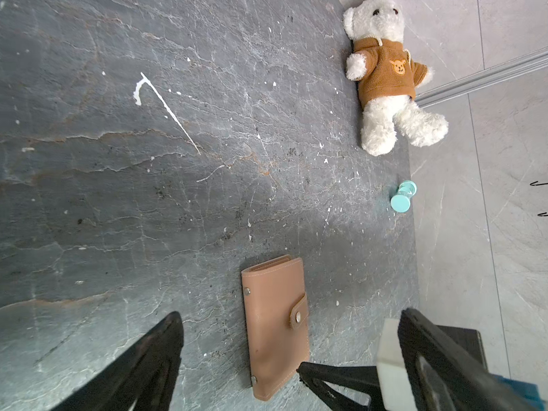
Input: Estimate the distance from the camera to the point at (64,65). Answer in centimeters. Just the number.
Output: 15.4
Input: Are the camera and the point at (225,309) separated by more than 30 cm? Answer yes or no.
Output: no
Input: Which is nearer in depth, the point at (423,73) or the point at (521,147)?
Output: point at (423,73)
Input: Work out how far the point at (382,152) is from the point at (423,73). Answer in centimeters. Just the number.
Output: 20.9
